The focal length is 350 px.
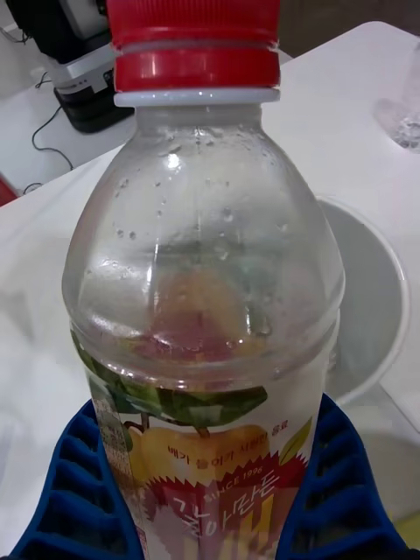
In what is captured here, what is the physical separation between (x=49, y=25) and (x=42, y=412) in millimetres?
2098

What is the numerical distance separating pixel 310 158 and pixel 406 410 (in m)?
0.459

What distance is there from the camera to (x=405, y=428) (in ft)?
1.321

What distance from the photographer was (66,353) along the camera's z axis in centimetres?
53.9

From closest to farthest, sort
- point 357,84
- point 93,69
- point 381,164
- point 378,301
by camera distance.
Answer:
point 378,301 → point 381,164 → point 357,84 → point 93,69

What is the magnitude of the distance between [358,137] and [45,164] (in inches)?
77.96

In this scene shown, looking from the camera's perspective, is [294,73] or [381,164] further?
[294,73]

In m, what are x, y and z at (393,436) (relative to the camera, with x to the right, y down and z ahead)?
(0.221, 0.181, 0.401)

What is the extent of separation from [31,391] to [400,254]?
0.594 m

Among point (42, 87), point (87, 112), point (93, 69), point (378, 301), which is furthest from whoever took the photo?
point (42, 87)

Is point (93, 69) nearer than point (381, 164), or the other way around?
point (381, 164)

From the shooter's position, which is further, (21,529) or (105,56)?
(105,56)

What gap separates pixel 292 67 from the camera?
0.809 m

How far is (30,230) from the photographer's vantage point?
695 millimetres

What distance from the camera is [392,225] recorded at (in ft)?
1.778

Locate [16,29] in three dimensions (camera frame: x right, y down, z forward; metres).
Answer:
(-1.105, -1.473, 1.978)

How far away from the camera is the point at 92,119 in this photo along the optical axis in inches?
82.37

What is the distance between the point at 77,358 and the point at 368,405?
417mm

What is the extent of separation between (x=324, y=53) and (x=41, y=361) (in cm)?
91.1

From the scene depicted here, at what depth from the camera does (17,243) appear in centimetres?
68.2

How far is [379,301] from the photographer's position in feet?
0.943

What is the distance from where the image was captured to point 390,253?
0.269 m

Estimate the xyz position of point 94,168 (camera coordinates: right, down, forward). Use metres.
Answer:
(-0.245, -0.252, 0.753)
